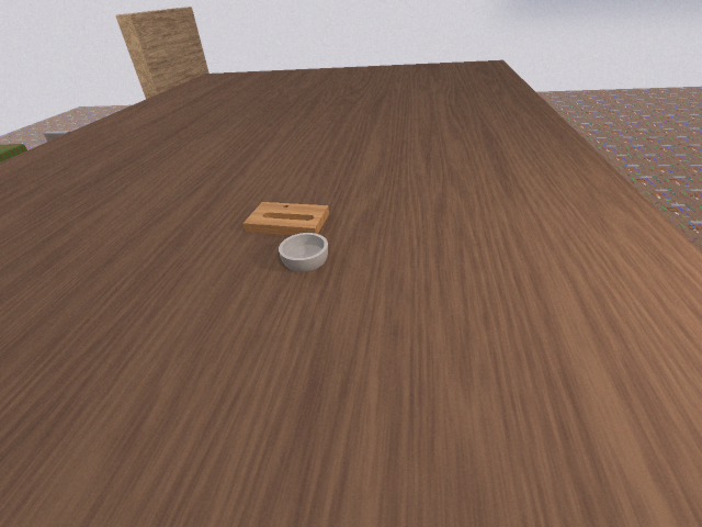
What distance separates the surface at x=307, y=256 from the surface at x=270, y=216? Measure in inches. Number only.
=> 4
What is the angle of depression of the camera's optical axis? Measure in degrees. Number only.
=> 36
